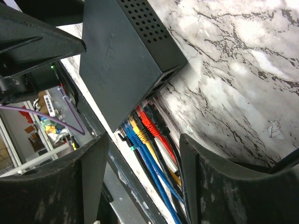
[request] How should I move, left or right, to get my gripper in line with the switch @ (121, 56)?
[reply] left
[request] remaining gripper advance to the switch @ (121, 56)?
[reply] 0.048 m
